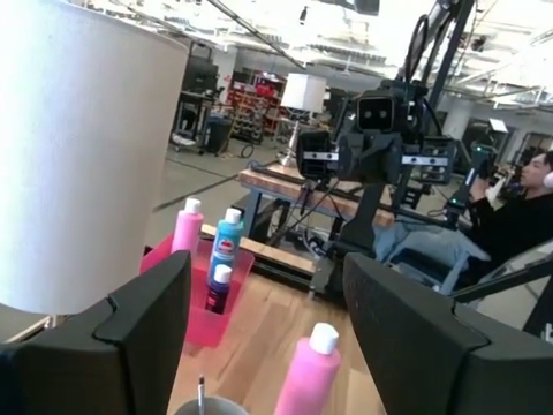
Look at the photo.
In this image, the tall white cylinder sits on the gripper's left.
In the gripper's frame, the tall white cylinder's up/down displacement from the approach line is 0.2cm up.
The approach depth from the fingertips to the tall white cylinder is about 18.5cm.
